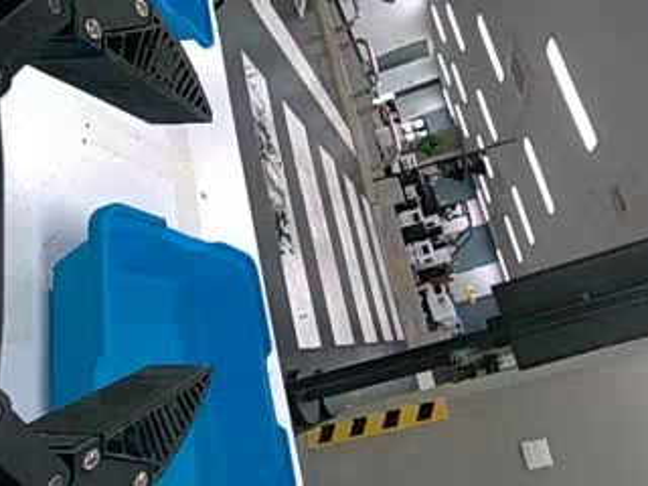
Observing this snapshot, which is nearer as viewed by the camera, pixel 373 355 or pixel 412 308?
pixel 373 355

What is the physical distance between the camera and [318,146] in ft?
15.91

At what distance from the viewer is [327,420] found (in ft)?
8.80

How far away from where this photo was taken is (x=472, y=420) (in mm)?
2199

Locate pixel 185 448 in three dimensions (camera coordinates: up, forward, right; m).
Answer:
(-0.217, 0.481, -0.145)

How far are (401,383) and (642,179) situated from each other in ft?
11.36

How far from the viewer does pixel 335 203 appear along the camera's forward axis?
186.04 inches

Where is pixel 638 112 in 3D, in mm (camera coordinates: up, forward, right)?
(1001, 3093, 2401)

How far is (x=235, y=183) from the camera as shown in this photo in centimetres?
75.5

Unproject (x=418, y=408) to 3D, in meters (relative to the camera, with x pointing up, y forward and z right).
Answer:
(-0.886, 2.314, 0.506)

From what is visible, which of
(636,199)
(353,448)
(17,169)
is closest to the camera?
(17,169)

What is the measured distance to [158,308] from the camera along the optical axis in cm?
48.0

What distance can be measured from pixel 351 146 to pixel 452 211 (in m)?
2.62

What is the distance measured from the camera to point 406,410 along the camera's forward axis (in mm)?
2333

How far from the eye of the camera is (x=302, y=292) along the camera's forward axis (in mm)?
3102

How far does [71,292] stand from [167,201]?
0.745 feet

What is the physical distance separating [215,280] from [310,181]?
11.997 feet

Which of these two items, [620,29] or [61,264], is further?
[620,29]

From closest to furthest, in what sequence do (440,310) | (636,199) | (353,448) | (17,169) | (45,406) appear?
(45,406)
(17,169)
(353,448)
(636,199)
(440,310)

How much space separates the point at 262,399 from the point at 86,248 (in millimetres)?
252

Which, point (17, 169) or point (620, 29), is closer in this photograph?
point (17, 169)

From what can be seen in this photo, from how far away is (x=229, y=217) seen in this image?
697 mm

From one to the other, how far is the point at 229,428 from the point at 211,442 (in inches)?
0.97
